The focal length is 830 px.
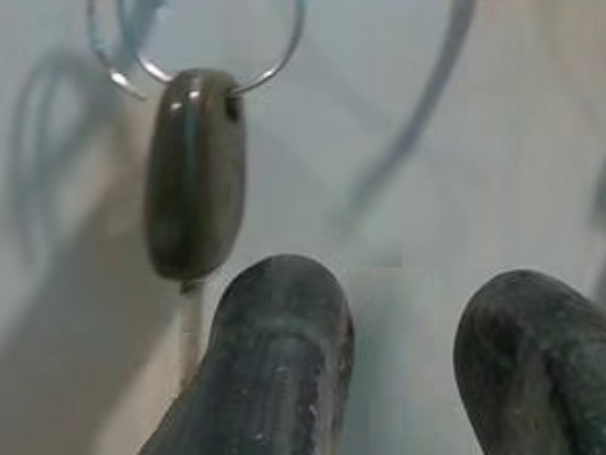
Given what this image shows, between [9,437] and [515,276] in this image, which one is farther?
[9,437]

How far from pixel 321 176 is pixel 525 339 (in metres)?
0.085

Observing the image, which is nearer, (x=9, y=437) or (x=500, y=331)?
(x=500, y=331)

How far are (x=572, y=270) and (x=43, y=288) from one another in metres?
0.120

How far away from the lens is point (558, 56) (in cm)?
17.8

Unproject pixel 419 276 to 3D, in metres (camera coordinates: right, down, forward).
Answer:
(0.025, 0.011, 0.179)

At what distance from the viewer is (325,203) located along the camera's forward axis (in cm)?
16.5

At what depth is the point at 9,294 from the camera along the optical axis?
0.147 m

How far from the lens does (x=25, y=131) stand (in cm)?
14.1

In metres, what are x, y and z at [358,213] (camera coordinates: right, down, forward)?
(0.011, -0.003, 0.168)

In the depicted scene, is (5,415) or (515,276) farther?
(5,415)

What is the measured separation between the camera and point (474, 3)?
0.167 metres

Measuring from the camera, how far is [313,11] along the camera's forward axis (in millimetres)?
153

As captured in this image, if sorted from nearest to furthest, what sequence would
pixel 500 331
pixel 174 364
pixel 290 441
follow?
pixel 290 441 → pixel 500 331 → pixel 174 364

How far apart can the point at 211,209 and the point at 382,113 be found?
1.78 inches

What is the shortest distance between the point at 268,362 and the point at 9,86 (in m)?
0.086

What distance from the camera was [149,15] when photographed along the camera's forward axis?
142 mm

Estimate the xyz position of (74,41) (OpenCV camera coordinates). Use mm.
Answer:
(-38, -31, 139)

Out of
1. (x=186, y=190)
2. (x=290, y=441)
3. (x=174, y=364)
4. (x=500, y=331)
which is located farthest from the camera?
(x=174, y=364)

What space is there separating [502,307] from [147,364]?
0.292ft

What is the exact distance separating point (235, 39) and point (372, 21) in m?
0.028

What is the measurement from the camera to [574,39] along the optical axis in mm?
179

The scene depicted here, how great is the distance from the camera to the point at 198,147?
0.134 metres
